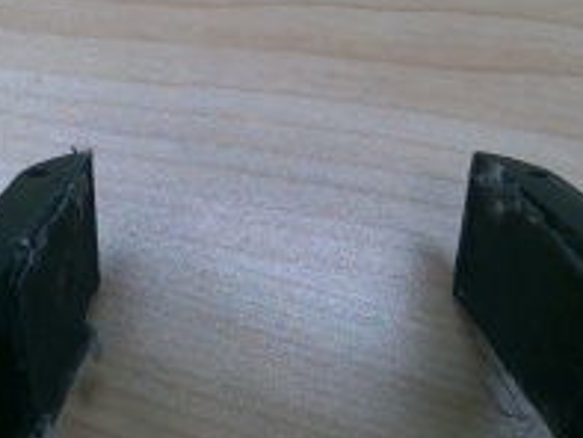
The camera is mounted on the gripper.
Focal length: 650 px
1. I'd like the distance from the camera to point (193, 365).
approx. 10.0 cm
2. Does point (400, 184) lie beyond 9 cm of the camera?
yes
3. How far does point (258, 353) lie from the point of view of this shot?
approx. 10.2 cm
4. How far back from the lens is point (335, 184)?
approx. 11.6 cm
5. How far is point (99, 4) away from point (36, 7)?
approx. 1.3 cm
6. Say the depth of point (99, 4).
approx. 12.9 cm
